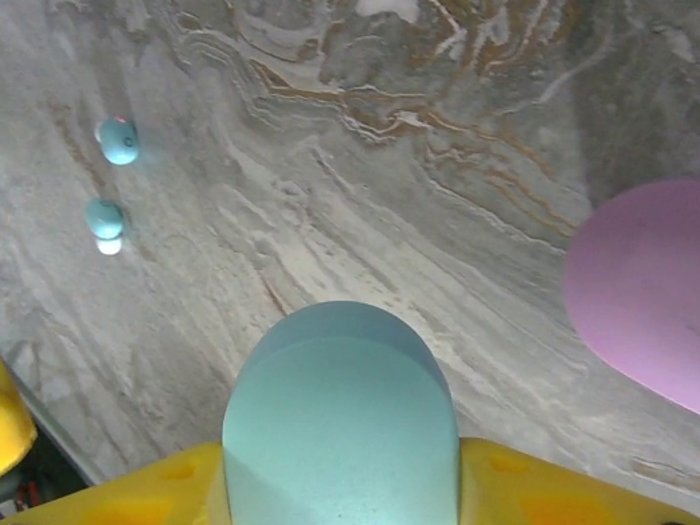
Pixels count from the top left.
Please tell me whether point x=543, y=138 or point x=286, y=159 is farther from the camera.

Point x=286, y=159

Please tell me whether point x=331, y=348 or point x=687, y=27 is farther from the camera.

Point x=687, y=27

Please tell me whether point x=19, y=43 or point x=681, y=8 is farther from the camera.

Point x=19, y=43

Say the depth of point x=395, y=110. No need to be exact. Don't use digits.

Sixteen centimetres

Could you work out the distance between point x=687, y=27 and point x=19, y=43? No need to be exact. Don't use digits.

Thirty-four centimetres

